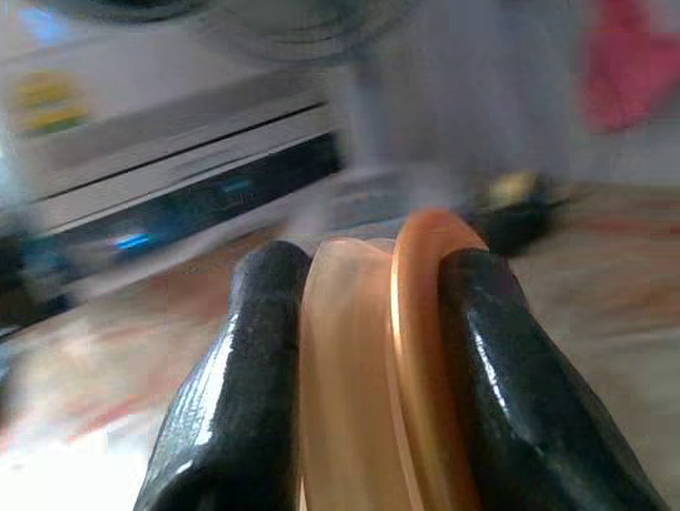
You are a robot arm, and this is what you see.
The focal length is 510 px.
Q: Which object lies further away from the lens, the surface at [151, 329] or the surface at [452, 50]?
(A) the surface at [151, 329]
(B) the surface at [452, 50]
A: B
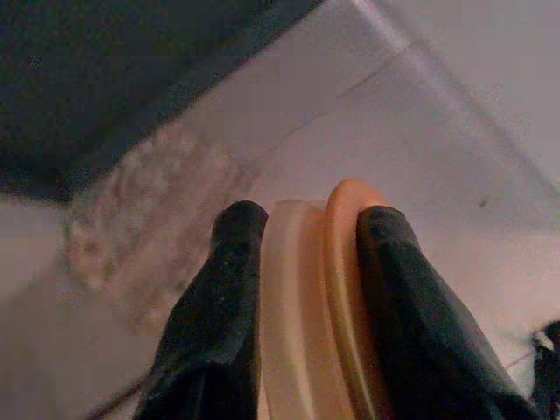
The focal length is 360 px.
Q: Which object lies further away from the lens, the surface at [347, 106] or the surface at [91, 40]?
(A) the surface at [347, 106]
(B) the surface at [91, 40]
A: A
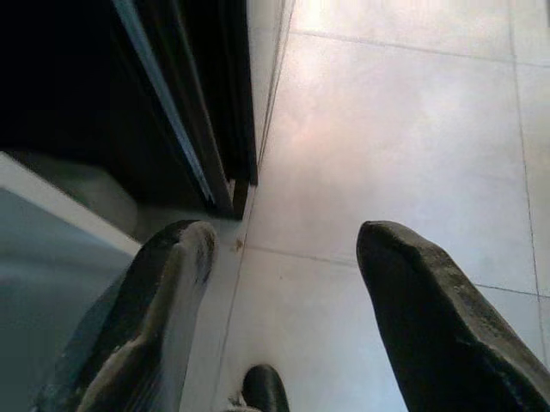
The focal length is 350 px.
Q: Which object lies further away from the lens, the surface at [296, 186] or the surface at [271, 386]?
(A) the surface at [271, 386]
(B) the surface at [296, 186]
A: B
